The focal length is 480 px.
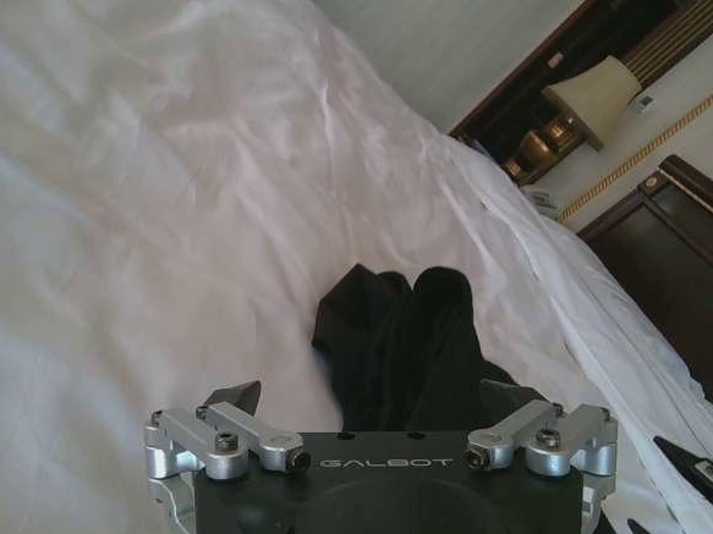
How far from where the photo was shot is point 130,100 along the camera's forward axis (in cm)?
35.1

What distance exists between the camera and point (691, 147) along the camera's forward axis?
2186 millimetres

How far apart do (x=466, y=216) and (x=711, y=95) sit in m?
2.001

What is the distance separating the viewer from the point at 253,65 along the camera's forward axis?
0.604 metres

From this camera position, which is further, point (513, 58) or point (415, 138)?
point (513, 58)

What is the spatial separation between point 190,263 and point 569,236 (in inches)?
77.55

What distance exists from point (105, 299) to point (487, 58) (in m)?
3.789

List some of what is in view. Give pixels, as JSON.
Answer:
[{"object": "clothes", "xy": [399, 335]}]

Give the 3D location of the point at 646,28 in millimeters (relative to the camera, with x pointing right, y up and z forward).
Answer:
(1946, 1602, 3306)

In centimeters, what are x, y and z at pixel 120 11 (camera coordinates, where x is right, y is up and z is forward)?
(-20.8, 22.6, 42.4)

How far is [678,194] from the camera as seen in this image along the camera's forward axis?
2.073m

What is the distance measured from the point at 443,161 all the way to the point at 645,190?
135.9cm

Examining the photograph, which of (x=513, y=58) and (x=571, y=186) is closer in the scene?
(x=571, y=186)

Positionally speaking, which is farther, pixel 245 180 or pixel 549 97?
pixel 549 97

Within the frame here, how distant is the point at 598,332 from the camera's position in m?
0.937

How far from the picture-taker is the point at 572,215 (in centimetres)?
249.4

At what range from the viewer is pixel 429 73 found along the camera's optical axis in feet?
11.673

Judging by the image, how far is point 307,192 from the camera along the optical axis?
45.3 centimetres
